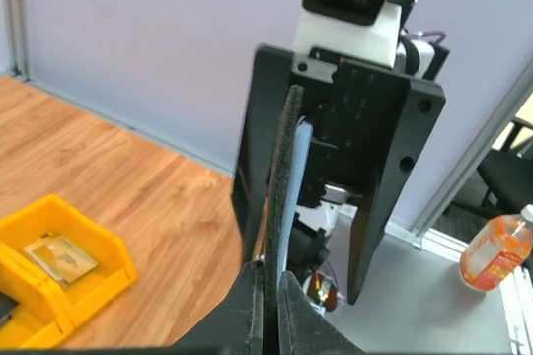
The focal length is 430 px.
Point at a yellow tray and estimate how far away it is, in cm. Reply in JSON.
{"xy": [50, 215], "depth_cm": 65.1}
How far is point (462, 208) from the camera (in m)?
2.675
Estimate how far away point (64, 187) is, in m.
0.767
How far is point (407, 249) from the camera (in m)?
0.943
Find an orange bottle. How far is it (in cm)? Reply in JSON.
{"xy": [498, 249], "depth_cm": 83.2}
